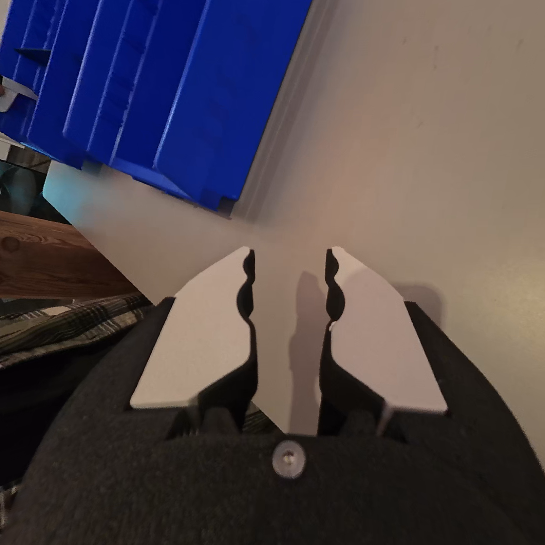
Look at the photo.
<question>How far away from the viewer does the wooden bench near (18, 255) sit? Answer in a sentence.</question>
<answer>In this image, the depth of the wooden bench near (18, 255) is roughly 27.9 inches.</answer>
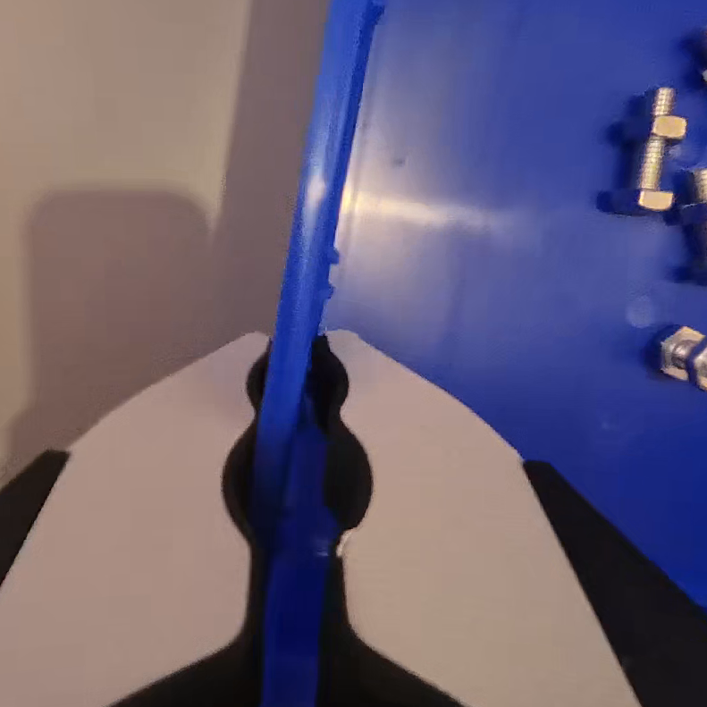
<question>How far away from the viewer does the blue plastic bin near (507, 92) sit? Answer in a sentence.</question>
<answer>In this image, the depth of the blue plastic bin near (507, 92) is roughly 7.7 inches.</answer>
